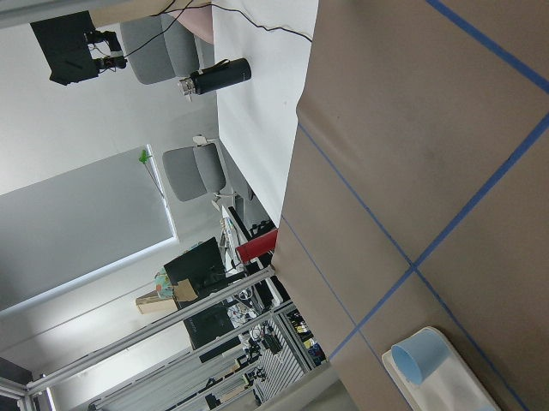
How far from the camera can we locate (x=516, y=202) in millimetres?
478

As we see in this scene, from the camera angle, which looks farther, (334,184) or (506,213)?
(334,184)

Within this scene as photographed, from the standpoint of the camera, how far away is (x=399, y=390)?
3.224 feet

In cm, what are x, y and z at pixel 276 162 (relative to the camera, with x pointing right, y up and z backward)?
(0.4, 14.6, -137.3)

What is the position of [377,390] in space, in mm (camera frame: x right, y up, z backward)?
(285, -523, -1113)

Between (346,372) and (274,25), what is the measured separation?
1.066 metres

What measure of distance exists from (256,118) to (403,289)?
818 mm

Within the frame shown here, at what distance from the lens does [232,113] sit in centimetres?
158.6

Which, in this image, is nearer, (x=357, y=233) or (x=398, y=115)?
(x=398, y=115)

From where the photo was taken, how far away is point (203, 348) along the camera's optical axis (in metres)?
1.984

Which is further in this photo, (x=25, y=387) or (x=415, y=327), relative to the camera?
(x=25, y=387)

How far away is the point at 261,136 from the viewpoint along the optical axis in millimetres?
1410

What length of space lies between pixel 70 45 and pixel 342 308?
106.6 cm

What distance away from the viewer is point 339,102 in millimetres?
723

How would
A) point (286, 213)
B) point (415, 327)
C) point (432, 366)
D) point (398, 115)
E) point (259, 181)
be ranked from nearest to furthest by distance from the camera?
point (398, 115)
point (432, 366)
point (415, 327)
point (286, 213)
point (259, 181)

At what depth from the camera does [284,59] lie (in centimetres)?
105.7

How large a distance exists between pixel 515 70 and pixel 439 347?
0.485 meters

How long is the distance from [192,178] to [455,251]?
108.77 inches

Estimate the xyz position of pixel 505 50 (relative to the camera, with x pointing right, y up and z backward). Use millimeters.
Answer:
(243, 163, -417)

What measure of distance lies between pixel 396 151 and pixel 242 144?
1.048 m

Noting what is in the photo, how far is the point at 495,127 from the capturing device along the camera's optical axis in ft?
1.522

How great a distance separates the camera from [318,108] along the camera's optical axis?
0.793 metres

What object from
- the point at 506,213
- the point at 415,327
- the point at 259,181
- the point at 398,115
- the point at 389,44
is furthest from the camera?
the point at 259,181
